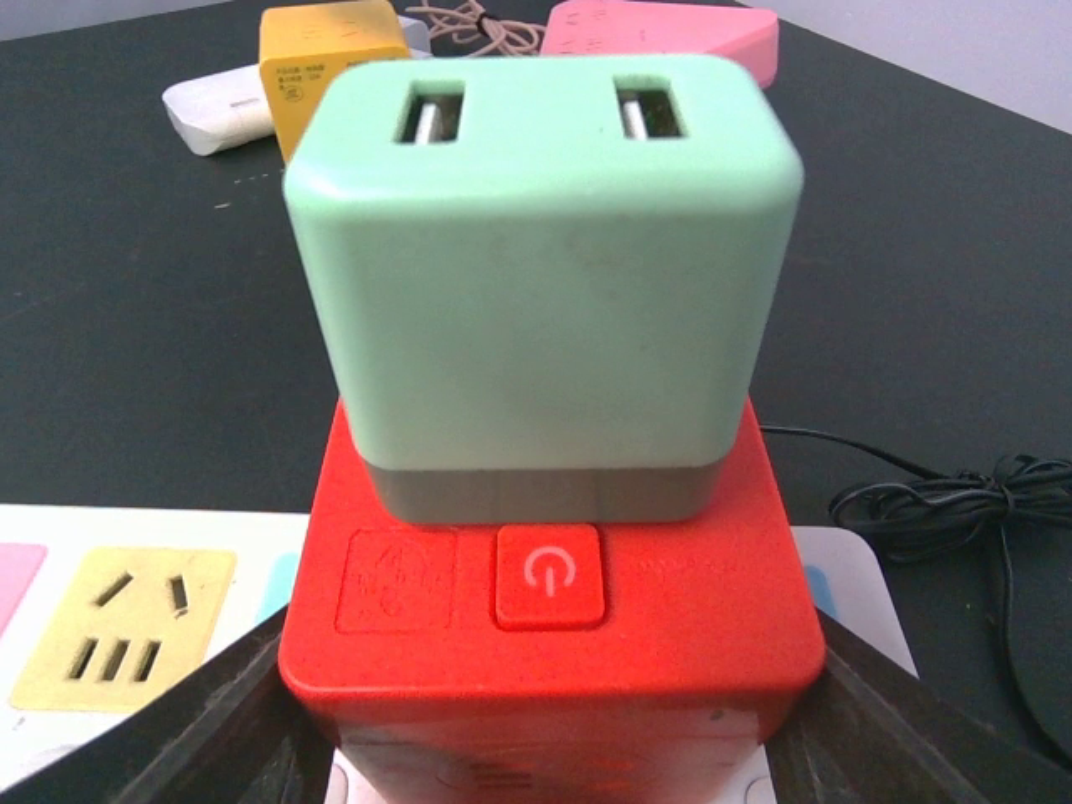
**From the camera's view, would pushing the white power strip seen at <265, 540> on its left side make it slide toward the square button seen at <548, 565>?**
yes

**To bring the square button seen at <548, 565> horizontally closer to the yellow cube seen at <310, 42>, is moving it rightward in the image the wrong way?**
yes

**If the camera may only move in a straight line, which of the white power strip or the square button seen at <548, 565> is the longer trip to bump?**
the white power strip

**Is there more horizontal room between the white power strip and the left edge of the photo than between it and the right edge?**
no

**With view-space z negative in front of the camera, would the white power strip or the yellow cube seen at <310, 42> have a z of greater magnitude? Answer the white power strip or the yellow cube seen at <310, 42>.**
the yellow cube

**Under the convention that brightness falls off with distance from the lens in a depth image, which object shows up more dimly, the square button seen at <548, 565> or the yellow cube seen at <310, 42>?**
the yellow cube

